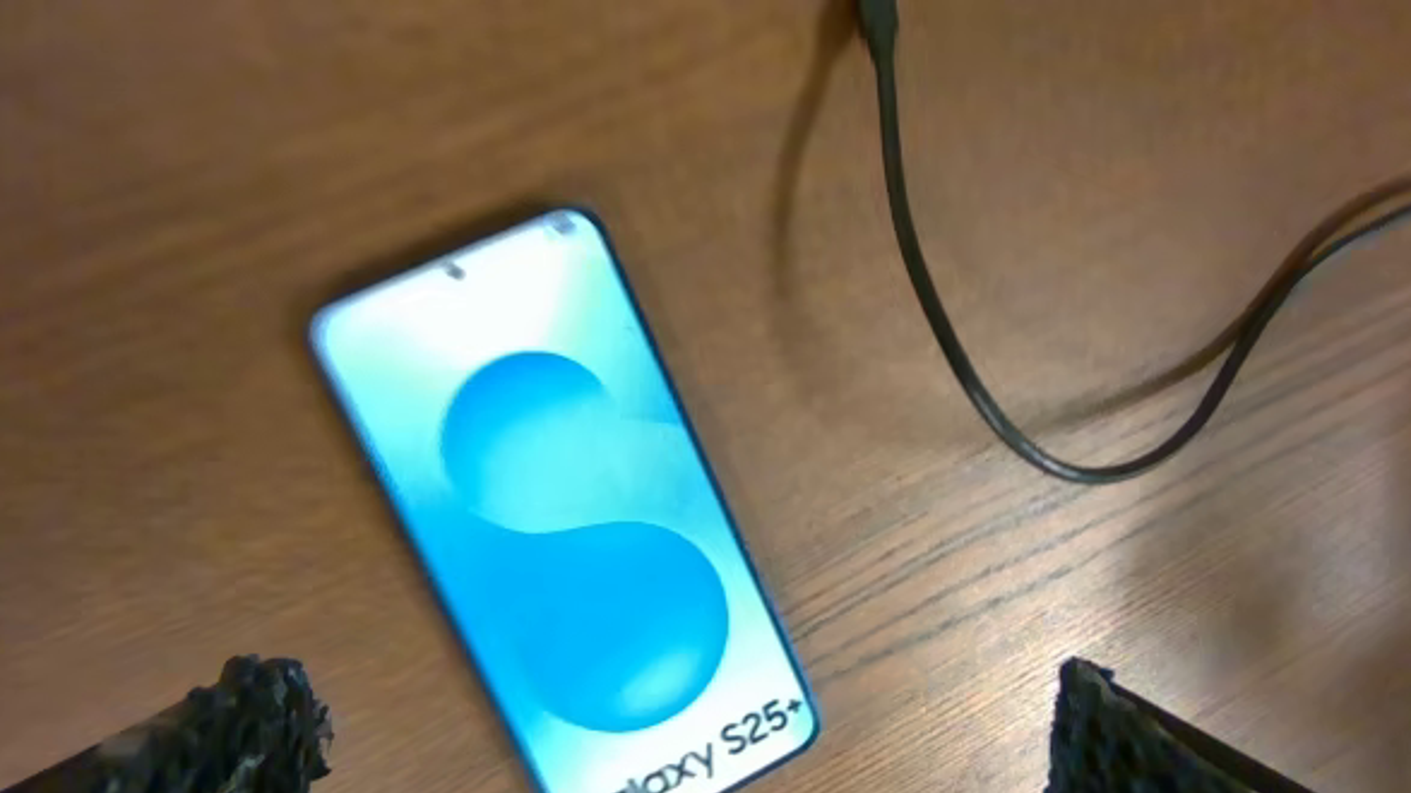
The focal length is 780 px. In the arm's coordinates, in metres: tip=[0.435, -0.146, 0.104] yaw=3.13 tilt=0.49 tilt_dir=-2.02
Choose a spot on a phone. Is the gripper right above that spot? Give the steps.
Phone: pixel (486, 356)
Going straight down, the gripper lands at: (603, 558)
Gap right in the picture ≈ -0.029 m
Gap up in the picture ≈ 0.050 m
Picture right, in the arm's axes = (cos(yaw), sin(yaw)) = (cos(3.13), sin(3.13)) = (-1.000, 0.012)
Picture up, in the arm's axes = (-sin(yaw), cos(yaw)) = (-0.012, -1.000)
Move = gap right × picture right + gap up × picture up = -0.029 × (-1.000, 0.012) + 0.050 × (-0.012, -1.000) = (0.028, -0.050) m
Target = tip + move = (0.435, -0.146) + (0.028, -0.050) = (0.463, -0.196) m
Length of the move = √(0.028² + (-0.050)²) = 0.057 m
Lined up (within 0.02 m)? 0.057 ≥ 0.02, so no
